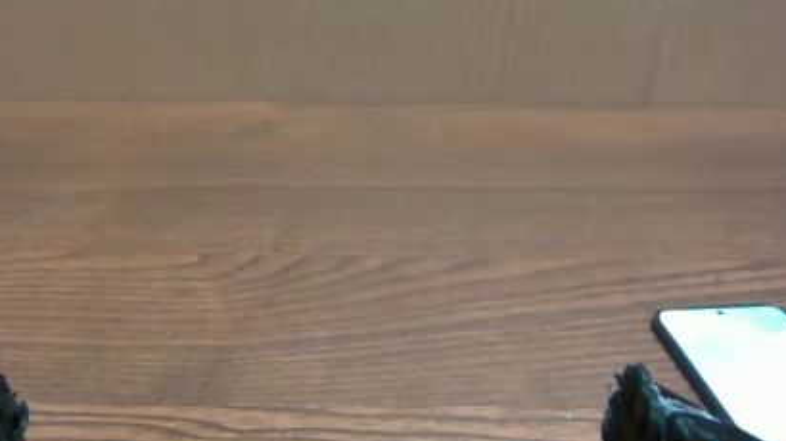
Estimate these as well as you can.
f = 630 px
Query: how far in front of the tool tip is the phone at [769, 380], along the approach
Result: Around 16.1 cm.
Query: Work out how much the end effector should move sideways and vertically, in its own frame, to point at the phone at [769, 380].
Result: 22.1 cm right, then 14.7 cm down.
